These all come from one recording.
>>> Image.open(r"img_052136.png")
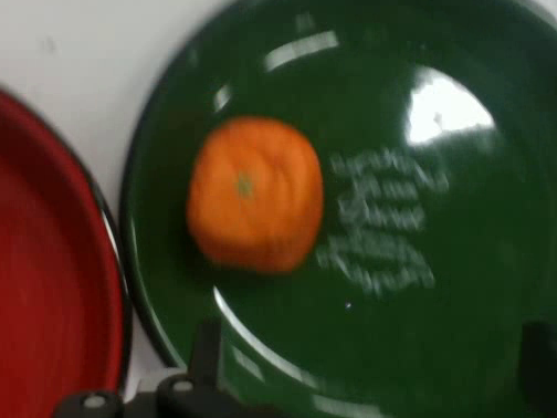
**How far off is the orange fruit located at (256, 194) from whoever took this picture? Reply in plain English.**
It's 266 millimetres away.

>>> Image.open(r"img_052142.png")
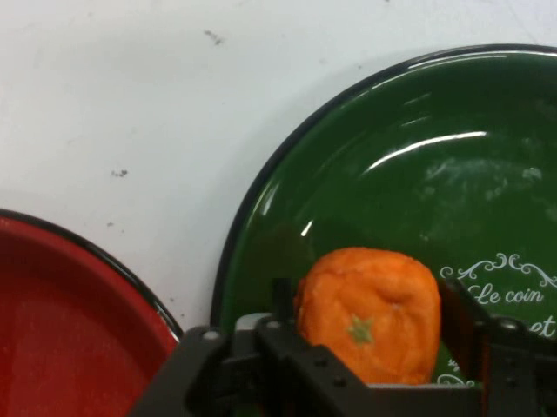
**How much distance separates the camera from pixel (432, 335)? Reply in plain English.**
About 163 millimetres from the camera.

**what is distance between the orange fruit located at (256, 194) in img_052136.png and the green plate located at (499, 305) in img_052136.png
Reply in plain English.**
It comes to 126 millimetres.

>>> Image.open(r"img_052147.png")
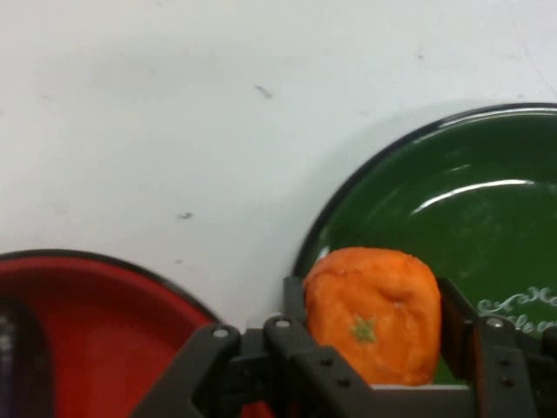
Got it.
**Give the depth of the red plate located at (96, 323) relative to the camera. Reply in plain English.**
Close to 266 millimetres.

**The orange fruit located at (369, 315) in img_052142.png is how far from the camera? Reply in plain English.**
It's 163 millimetres away.

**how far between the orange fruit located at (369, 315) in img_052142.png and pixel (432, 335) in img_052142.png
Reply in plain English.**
Around 20 millimetres, point to point.

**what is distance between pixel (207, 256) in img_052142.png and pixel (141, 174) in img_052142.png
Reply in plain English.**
roughly 51 millimetres

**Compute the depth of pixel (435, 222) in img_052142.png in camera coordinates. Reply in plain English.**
Approximately 229 millimetres.

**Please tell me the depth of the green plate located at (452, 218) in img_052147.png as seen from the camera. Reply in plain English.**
I'd say 260 millimetres.

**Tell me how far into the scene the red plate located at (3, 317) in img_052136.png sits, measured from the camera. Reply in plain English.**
309 millimetres or so.

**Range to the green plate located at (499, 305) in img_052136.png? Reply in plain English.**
I'd estimate 307 millimetres.

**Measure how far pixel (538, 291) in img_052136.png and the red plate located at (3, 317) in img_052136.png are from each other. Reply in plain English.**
~245 millimetres

